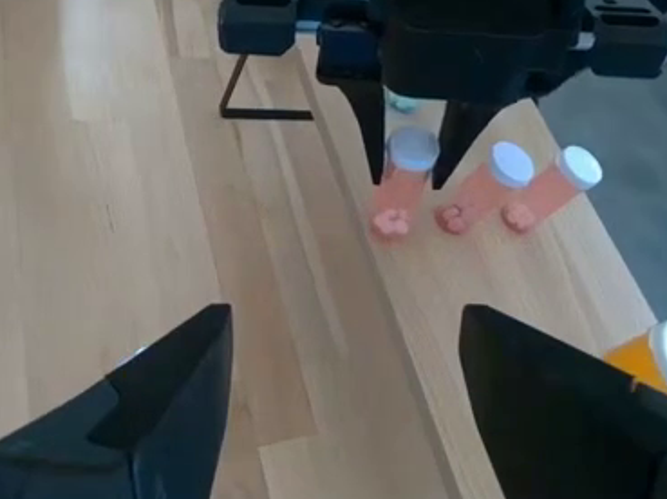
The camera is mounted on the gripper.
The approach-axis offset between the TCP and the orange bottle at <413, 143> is 20 cm.
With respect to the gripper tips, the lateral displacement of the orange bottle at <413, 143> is 5 cm to the right.
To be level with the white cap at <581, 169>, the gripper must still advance 23 cm.
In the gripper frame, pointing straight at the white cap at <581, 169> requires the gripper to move down.
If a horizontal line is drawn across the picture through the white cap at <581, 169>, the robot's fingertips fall below it.
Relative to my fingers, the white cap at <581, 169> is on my right.
